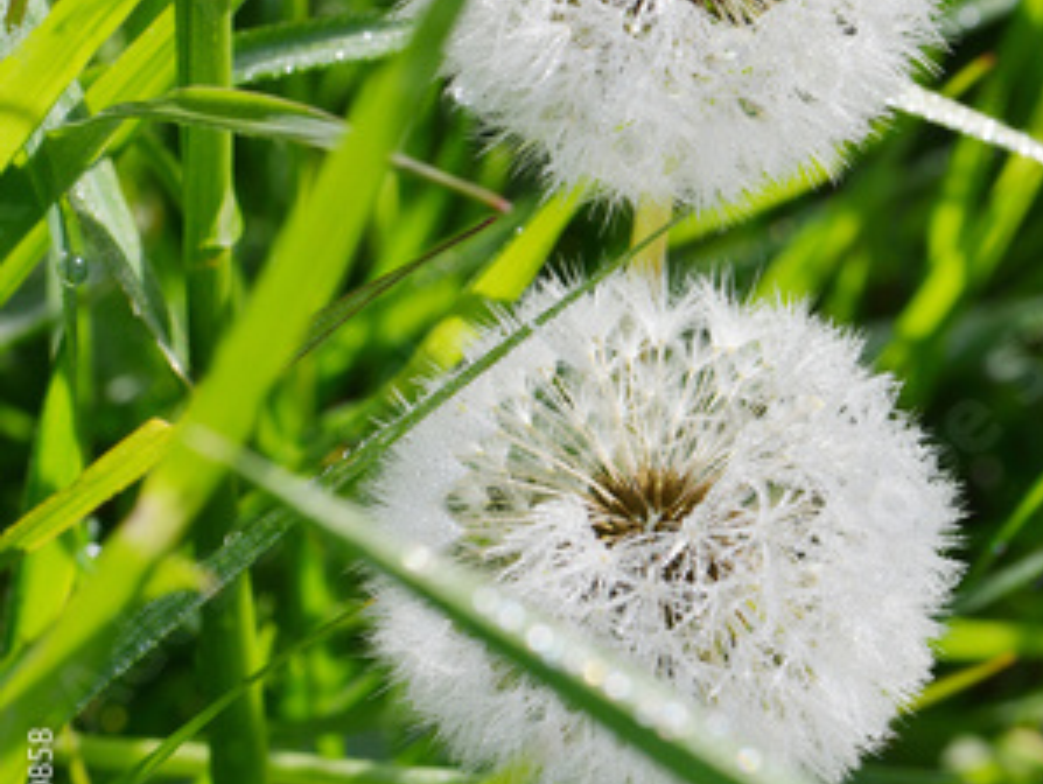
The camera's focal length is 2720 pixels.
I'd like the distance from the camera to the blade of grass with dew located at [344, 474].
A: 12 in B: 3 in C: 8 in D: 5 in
C
